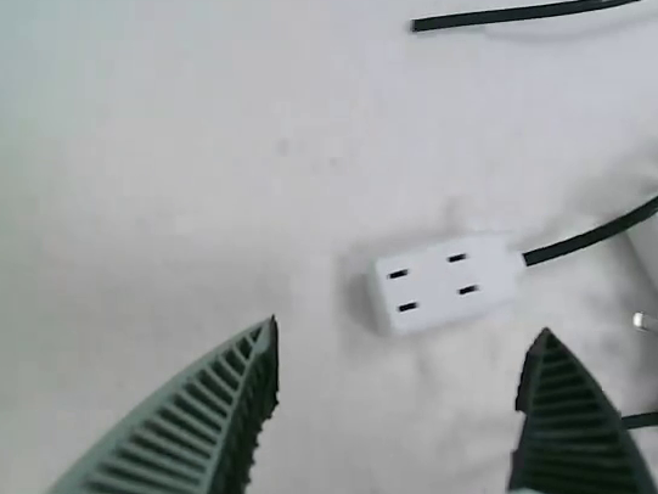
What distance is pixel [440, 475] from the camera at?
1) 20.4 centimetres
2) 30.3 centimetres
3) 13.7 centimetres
1

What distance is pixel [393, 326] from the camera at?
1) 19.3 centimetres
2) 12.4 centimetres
1

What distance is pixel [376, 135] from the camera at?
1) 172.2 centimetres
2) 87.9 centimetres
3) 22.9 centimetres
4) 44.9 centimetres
3

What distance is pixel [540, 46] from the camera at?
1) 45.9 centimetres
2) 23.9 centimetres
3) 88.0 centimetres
2

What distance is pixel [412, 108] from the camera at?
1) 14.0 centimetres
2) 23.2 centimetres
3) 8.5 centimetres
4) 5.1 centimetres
2

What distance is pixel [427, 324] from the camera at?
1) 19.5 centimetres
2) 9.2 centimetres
1

